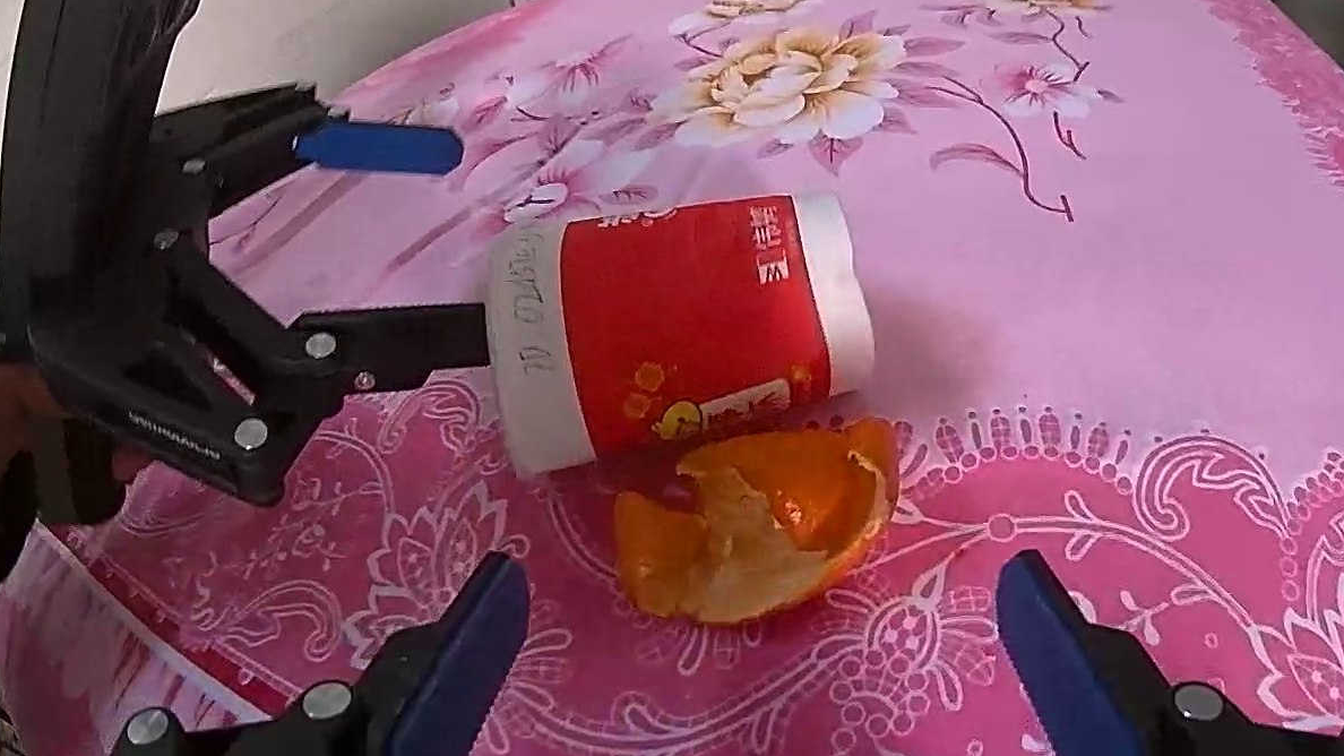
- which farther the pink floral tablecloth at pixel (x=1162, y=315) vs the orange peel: the pink floral tablecloth
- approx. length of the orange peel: 6.4cm
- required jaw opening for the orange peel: 4.1cm
